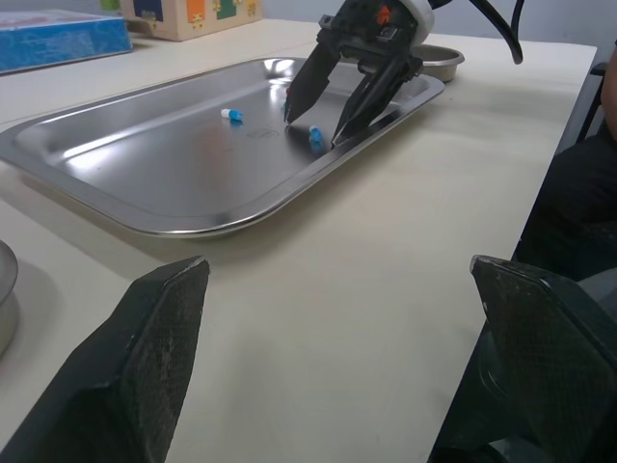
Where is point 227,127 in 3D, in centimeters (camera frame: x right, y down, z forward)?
(-6.7, -8.3, 30.3)

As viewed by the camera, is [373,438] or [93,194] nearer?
[373,438]

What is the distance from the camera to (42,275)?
156 millimetres

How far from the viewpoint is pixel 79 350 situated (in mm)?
61

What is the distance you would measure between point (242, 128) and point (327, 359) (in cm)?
22.3

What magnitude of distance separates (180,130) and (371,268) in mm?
211

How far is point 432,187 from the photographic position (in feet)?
0.722

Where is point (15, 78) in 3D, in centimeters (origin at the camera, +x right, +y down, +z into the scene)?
(-34.3, -17.8, 43.7)

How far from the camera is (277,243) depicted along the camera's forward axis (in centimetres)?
17.4

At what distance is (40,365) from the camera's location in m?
0.121

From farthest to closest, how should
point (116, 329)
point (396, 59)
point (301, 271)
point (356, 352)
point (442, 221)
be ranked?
point (396, 59), point (442, 221), point (301, 271), point (356, 352), point (116, 329)

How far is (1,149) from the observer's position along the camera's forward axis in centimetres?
21.1

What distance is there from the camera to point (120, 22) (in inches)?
21.23

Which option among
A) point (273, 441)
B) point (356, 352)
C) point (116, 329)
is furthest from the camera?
point (356, 352)

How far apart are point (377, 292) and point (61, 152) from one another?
23.9 cm

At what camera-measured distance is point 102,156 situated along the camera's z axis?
0.262m

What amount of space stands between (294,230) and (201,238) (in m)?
0.044

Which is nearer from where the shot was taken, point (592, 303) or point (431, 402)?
point (592, 303)

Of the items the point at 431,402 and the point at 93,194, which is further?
the point at 93,194

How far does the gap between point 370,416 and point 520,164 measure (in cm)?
20.5

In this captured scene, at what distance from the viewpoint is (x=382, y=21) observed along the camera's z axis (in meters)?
0.260

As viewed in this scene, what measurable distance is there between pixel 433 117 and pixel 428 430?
265 mm

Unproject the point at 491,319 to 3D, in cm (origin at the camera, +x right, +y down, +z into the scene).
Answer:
(4.4, 2.2, 9.3)
